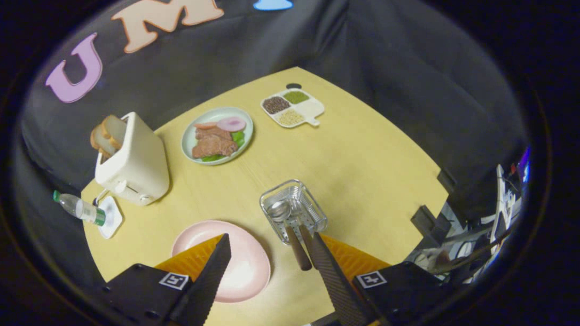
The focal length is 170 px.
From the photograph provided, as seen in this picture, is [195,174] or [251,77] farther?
[251,77]

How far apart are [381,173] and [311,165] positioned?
18.4cm

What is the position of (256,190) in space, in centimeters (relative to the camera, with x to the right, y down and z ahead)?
(-7.1, 6.8, 36.5)

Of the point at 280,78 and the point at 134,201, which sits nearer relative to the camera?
the point at 134,201

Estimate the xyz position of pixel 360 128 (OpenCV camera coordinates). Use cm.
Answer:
(21.3, -12.0, 48.8)

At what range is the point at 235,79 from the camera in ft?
2.02

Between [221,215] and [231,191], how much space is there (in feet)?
0.21

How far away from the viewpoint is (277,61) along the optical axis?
64.2 cm

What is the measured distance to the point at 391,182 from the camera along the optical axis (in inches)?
15.18

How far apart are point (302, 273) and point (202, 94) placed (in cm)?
73.9

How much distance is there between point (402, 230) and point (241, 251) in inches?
14.08

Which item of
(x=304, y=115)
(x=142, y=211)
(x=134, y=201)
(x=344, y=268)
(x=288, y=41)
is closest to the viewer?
(x=344, y=268)

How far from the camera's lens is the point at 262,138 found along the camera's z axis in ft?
1.47

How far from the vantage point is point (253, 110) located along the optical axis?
511mm

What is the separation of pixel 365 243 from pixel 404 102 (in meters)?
0.88

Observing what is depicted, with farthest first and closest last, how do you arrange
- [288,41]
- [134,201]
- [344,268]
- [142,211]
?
[288,41], [142,211], [134,201], [344,268]

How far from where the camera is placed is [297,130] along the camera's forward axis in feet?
1.54

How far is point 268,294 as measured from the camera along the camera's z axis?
23.8cm

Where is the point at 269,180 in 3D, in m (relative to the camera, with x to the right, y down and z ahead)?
(-0.045, 0.043, 0.381)

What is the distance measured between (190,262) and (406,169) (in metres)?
0.51

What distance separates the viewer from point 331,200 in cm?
35.9
